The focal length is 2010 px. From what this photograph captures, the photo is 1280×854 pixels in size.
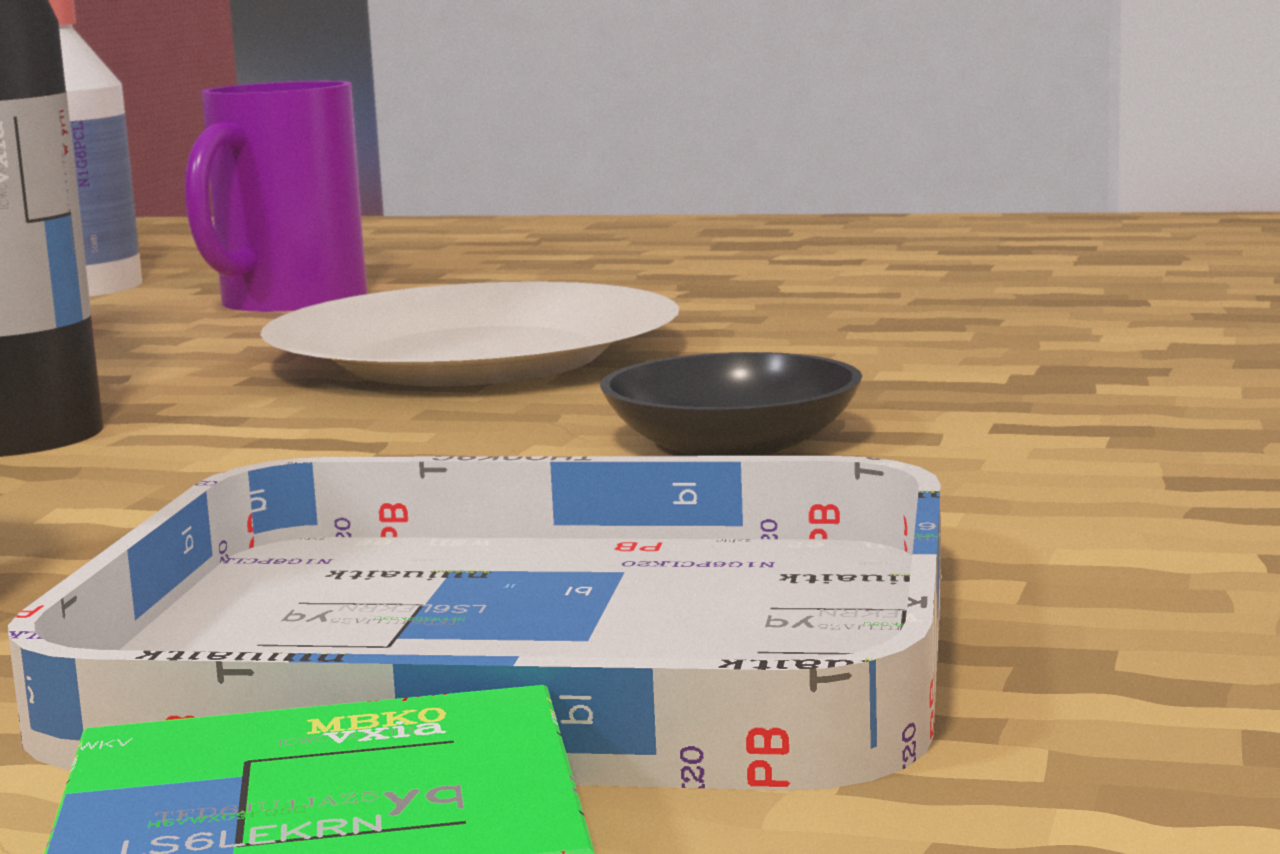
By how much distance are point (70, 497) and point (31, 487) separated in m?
0.021

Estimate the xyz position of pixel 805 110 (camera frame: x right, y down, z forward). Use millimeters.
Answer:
(153, -293, 1862)

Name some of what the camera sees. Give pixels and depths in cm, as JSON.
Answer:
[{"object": "mug", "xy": [278, 194], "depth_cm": 89.1}, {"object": "tray", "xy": [526, 594], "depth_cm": 48.9}]

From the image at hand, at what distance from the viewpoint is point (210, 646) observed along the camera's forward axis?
18.22 inches

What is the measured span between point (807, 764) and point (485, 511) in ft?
0.585

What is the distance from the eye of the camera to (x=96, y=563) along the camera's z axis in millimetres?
458

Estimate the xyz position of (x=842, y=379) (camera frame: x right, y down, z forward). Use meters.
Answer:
(0.064, -0.015, 0.639)

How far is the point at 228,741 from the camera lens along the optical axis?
0.360 meters

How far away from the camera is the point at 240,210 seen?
89.6 centimetres

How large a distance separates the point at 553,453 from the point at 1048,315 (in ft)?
0.889

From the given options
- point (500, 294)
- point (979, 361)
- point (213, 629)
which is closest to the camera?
point (213, 629)

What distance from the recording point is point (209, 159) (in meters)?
0.864

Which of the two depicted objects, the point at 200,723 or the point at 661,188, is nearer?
the point at 200,723

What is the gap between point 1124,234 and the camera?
101.3 centimetres

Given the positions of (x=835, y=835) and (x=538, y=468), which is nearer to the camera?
(x=835, y=835)

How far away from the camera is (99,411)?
690 millimetres

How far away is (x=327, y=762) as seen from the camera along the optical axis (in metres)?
0.349

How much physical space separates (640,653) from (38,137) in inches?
12.44
